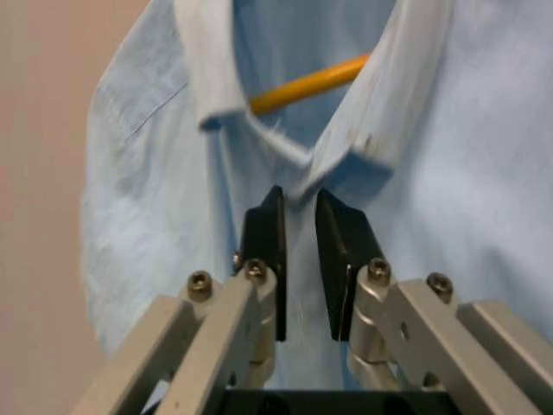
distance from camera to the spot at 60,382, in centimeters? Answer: Approximately 43.3 cm
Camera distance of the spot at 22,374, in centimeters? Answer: Approximately 40.3 cm
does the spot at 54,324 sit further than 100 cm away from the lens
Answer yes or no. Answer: No
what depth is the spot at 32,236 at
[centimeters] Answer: Approximately 41.2 cm
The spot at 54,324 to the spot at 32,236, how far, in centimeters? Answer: Approximately 10.7 cm
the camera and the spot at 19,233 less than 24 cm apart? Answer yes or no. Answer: No
